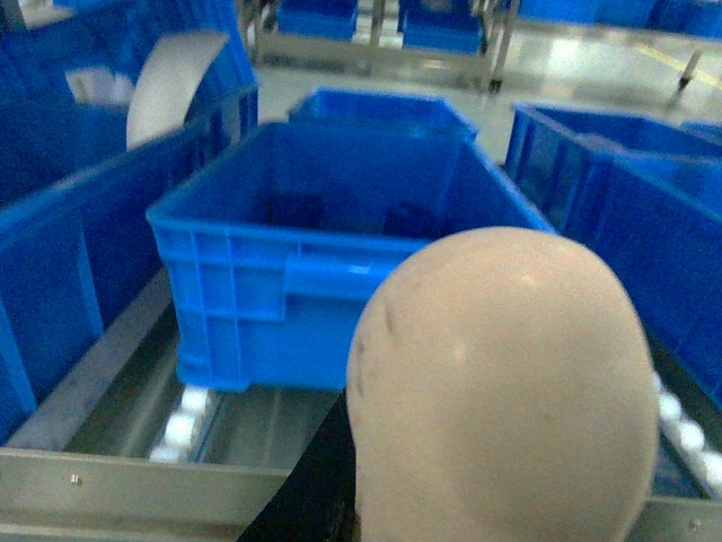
Point (x=652, y=188) and the pale beige tray at (x=502, y=383) differ in depth, and the closer of them is the pale beige tray at (x=502, y=383).
In this image, the depth of point (x=686, y=437) is roughly 43.4 centimeters.
Straight-line distance, the pale beige tray at (x=502, y=383) to point (x=686, y=437): 48.2 centimeters.
Straight-line distance, point (x=652, y=188) to point (x=568, y=486): 62.6 centimeters.
Measured in 3D, the distance from point (x=433, y=343) to point (x=193, y=215) is 39.1 centimeters.
